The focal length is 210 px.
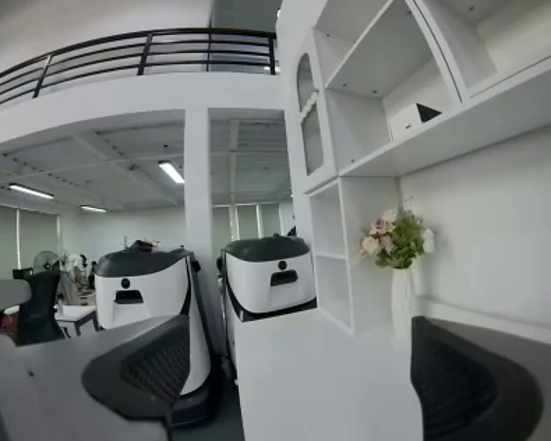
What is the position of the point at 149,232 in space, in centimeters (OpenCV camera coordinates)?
(-365.1, 34.1, 570.9)

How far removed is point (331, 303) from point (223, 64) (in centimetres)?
275.6

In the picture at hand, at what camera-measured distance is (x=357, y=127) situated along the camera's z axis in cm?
64.2

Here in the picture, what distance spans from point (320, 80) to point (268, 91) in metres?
1.658

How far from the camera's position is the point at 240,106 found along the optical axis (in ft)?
6.389

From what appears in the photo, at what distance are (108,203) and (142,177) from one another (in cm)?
238.8

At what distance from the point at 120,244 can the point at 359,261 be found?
6822 millimetres

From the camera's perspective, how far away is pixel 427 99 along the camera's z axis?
0.489 meters

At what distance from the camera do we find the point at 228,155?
3.404 meters

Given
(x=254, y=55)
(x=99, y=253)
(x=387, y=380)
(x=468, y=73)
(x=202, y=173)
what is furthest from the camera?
(x=99, y=253)

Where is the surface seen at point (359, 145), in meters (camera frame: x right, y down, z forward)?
(0.272, -0.247, 0.637)

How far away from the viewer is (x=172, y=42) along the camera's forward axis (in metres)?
2.038

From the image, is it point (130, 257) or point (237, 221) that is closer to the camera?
point (130, 257)

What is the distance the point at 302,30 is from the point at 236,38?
150.3cm

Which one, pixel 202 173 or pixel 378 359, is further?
pixel 202 173

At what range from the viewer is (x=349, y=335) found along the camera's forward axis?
58.5cm

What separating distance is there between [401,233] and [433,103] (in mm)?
405

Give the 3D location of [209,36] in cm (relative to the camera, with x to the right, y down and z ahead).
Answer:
(-89.3, -235.1, 217.3)

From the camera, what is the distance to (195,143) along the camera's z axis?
1.830 meters

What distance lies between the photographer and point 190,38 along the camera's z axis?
213.3 centimetres

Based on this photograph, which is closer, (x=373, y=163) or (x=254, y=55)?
(x=373, y=163)

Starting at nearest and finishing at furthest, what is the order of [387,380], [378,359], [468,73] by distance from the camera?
[468,73] < [387,380] < [378,359]

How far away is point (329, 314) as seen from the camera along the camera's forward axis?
2.423ft
